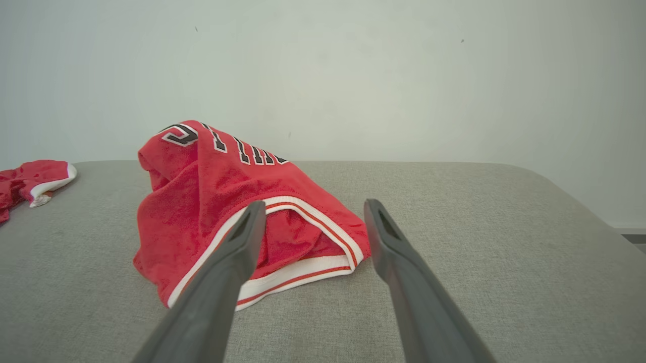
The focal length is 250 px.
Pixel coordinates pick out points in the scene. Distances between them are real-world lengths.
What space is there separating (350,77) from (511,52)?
339mm

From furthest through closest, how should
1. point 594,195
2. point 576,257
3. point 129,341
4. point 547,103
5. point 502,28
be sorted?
point 594,195
point 547,103
point 502,28
point 576,257
point 129,341

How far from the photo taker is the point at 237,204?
22.0 centimetres

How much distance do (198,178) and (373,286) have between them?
0.597 ft

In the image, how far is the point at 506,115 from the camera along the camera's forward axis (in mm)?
561

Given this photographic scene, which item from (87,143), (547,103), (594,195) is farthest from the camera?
(87,143)

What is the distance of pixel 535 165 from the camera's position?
24.07 inches

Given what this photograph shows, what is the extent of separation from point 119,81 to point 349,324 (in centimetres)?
79.1

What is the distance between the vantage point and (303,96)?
58.4 centimetres

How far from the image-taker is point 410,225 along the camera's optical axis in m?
0.295

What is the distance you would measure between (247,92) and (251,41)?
0.108 metres

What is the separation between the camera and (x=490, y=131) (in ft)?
1.913

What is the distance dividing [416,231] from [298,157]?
17.45 inches

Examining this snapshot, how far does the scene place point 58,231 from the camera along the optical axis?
0.306 metres

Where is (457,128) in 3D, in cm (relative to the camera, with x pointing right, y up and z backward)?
(31.9, 17.4, -58.7)

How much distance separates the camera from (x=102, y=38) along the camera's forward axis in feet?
1.825

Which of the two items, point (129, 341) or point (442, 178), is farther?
point (442, 178)

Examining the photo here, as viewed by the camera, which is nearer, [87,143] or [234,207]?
[234,207]

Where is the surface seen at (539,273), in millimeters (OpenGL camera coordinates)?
(213, -72, -237)

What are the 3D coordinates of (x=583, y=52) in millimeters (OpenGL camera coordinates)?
(540, 310, -481)

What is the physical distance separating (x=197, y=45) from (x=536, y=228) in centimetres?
71.8

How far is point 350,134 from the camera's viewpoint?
62.0cm
